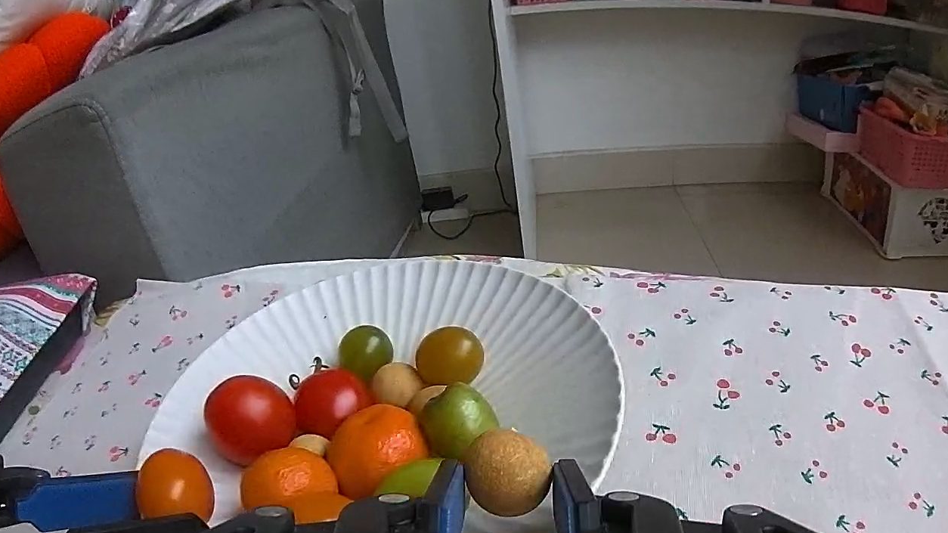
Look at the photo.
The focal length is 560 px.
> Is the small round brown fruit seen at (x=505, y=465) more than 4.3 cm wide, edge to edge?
Nope
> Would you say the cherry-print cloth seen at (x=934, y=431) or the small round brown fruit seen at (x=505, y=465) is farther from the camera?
The cherry-print cloth
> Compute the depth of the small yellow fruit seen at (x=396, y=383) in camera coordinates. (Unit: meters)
About 0.248 m
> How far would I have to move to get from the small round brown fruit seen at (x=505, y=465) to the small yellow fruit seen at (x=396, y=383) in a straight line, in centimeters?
About 12.2 cm
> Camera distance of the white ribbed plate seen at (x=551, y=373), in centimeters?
About 24.0 cm
